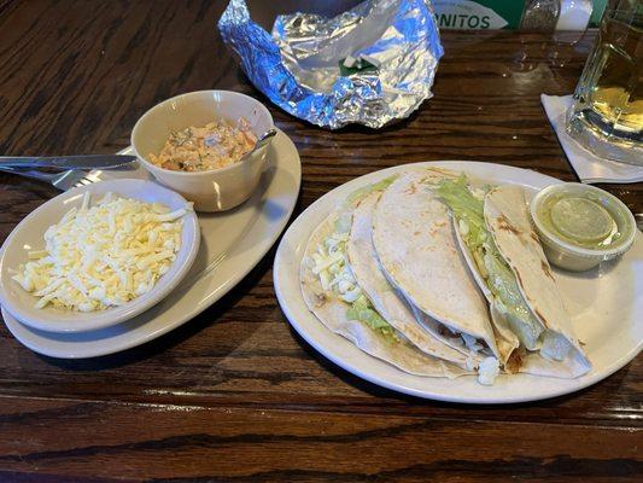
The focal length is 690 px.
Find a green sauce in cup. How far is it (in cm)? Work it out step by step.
Position in the image: (582, 225)
Edges: (531, 211), (632, 239)
Span in the image = √((632 − 531)² + (239 − 211)²) = 105 px
Real span ≈ 7.4 cm
Distance = focal length × real span ÷ span in the image = 690 × 7.4 ÷ 105 = 48.6 cm
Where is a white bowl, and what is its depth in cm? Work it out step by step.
Position in the image: (202, 115)
Edges: (147, 111), (258, 179)
Span in the image = √((258 − 147)² + (179 − 111)²) = 130 px
Real span ≈ 10.0 cm
Distance = focal length × real span ÷ span in the image = 690 × 10.0 ÷ 130 = 53.1 cm
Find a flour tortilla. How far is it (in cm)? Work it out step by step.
Position in the image: (532, 279)
Edges: (498, 187), (571, 376)
Span in the image = √((571 − 498)² + (376 − 187)²) = 203 px
Real span ≈ 13.0 cm
Distance = focal length × real span ÷ span in the image = 690 × 13.0 ÷ 203 = 44.2 cm
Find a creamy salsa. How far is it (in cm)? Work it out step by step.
Position in the image: (205, 146)
Edges: (150, 158), (253, 135)
Span in the image = √((253 − 150)² + (158 − 135)²) = 106 px
Real span ≈ 8.2 cm
Distance = focal length × real span ÷ span in the image = 690 × 8.2 ÷ 106 = 53.4 cm
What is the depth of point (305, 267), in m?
0.486
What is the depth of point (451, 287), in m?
0.435
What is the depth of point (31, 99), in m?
0.686
